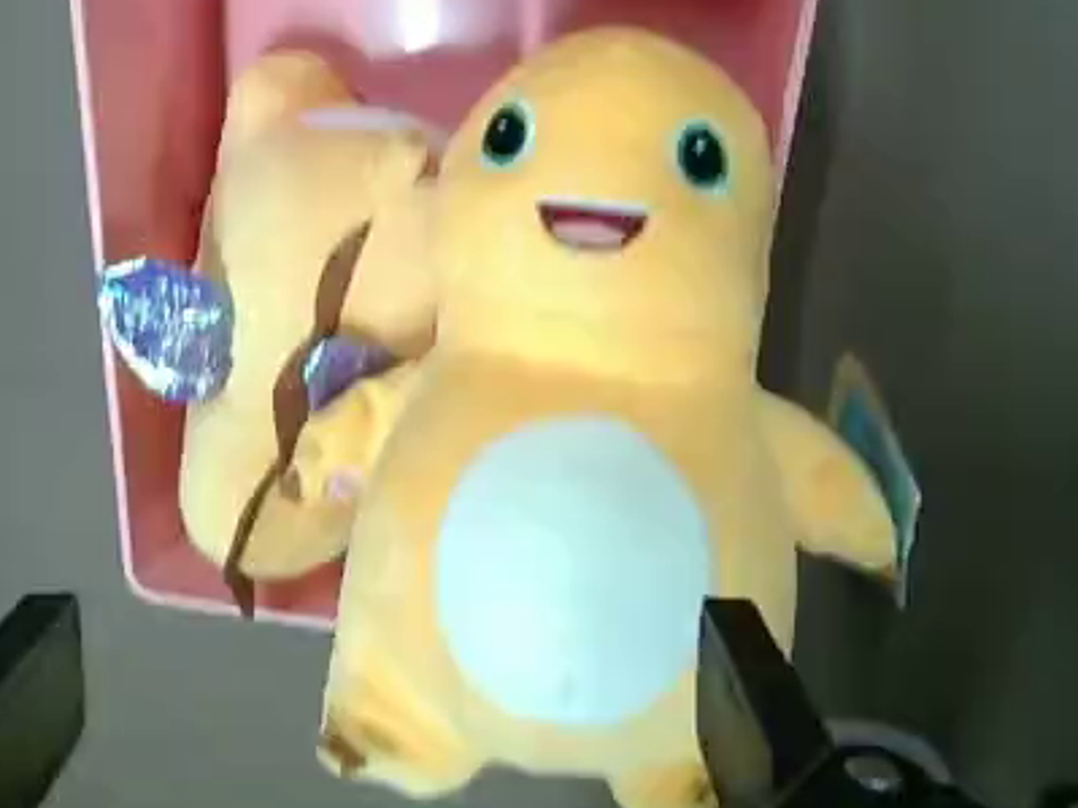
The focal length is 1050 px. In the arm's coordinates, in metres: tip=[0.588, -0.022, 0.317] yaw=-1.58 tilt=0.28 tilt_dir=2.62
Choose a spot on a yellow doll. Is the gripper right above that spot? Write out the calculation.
Yellow doll: at (584, 468)
Spot straight below the gripper: (510, 251)
Offset right in the image ≈ 0.024 m
Offset up in the image ≈ -0.052 m
Image right, in the arm's axes = (cos(yaw), sin(yaw)) = (cos(-1.58), sin(-1.58)) = (-0.009, -1.000)
Image up, in the arm's axes = (-sin(yaw), cos(yaw)) = (1.000, -0.009)
Move = offset right × image right + offset up × image up = 0.024 × (-0.009, -1.000) + (-0.052) × (1.000, -0.009) = (-0.052, -0.024) m
Goal = tip + move = (0.588, -0.022) + (-0.052, -0.024) = (0.536, -0.046) m
Length of the move = √((-0.052)² + (-0.024)²) = 0.057 m
Lined up (within 0.02 m)? 0.057 ≥ 0.02, so no
